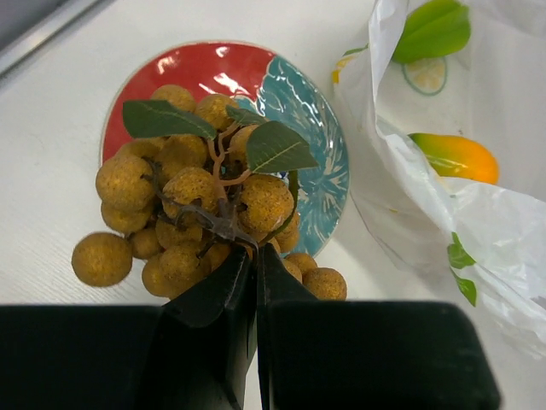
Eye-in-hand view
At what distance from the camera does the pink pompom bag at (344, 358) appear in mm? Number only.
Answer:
not visible
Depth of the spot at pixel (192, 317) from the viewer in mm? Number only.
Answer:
69
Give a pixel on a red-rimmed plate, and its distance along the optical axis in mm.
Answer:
(198, 67), 278 mm
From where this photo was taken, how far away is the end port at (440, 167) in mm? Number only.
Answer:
can't see any end port
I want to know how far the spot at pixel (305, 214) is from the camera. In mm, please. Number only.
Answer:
304
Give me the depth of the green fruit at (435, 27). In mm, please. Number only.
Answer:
332
